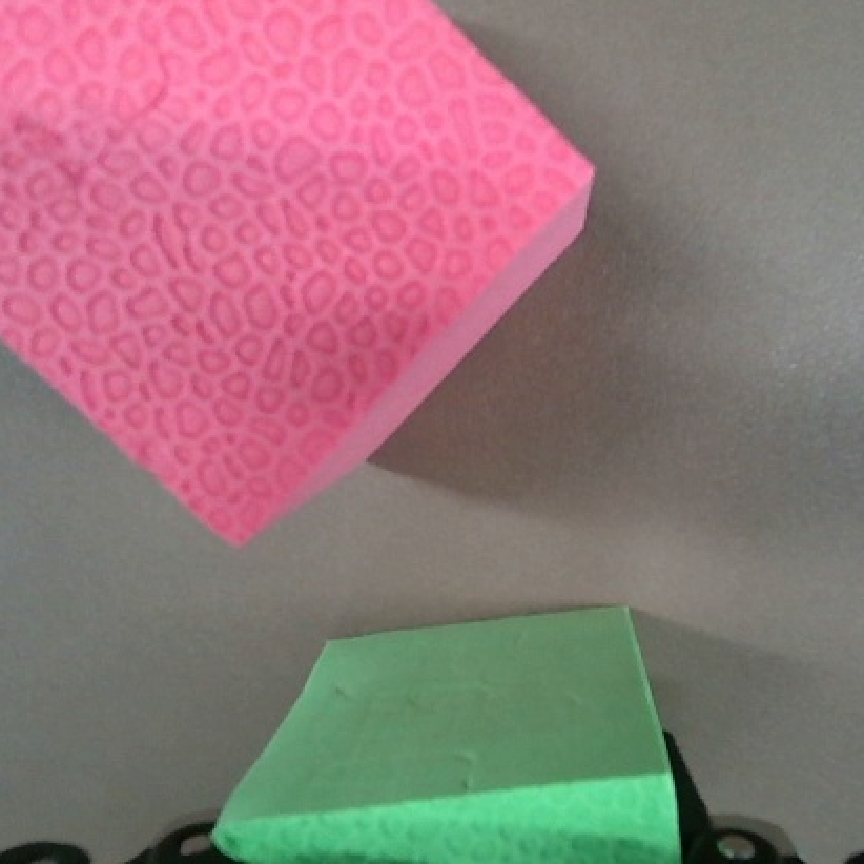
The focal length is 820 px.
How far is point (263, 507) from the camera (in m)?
0.09
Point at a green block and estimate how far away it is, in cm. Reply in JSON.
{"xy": [455, 814], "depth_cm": 10.4}
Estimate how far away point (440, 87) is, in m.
0.08
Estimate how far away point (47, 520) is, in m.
0.16
